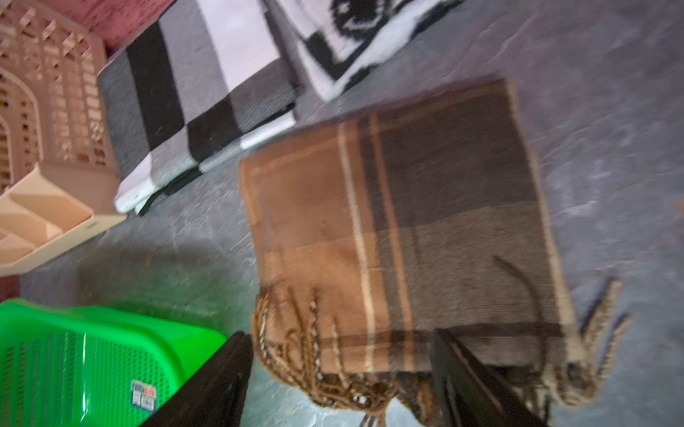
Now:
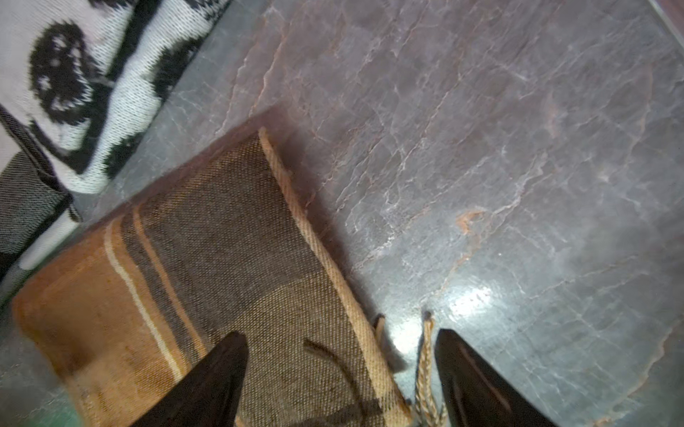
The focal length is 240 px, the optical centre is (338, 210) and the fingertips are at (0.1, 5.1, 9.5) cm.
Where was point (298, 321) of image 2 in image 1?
[494, 240]
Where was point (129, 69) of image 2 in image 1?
[408, 11]
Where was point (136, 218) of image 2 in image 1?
[374, 122]
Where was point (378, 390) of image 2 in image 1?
[564, 318]
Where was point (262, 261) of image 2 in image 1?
[478, 181]
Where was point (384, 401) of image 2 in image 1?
[568, 328]
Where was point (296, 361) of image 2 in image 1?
[481, 273]
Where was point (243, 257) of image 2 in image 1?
[461, 174]
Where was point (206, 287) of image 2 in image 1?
[418, 189]
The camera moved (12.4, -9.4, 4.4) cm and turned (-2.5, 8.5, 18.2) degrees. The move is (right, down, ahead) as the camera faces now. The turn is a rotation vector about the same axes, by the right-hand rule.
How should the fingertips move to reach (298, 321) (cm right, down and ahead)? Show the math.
Same point in image 1: (494, 240)
Lens distortion: small
With the camera's turn undone = (494, 240) rotated by (2.5, -8.5, -18.2) degrees = (448, 187)
Disparity in x = 448 - 298 = 150 px
Pixels from centre = 448 - 338 = 110 px
Depth = (focal length × move right - pixels from centre × move ahead) / disparity = (240 × 12.4 - 110 × 4.4) / 150 = (2976 - 484) / 150 = 2492 / 150 = 16.6 cm
Right of the camera ≈ -2.8 cm
Down from the camera ≈ 7.2 cm
Offset = (right, down, depth) - fingertips = (-2.8, 7.2, 16.6) - (0.1, 5.1, 9.5) = (-2.9, 2.1, 7.1) cm
Would closing now pinch that exact spot? no
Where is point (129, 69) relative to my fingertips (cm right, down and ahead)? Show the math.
Same point in image 1: (408, 11)
Lens distortion: small
With the camera's turn undone = (408, 11) rotated by (2.5, -8.5, -18.2) degrees = (305, -11)
Disparity in x = 305 - 129 = 176 px
Pixels from centre = 305 - 338 = -33 px
Depth = (focal length × move right - pixels from centre × move ahead) / disparity = (240 × 12.4 - (-33) × 4.4) / 176 = (2976 - (-145.2)) / 176 = 3121.2 / 176 = 17.7 cm
Right of the camera ≈ -15.4 cm
Down from the camera ≈ -9.7 cm
Offset = (right, down, depth) - fingertips = (-15.4, -9.7, 17.7) - (0.1, 5.1, 9.5) = (-15.5, -14.8, 8.2) cm
Would closing now pinch that exact spot? no
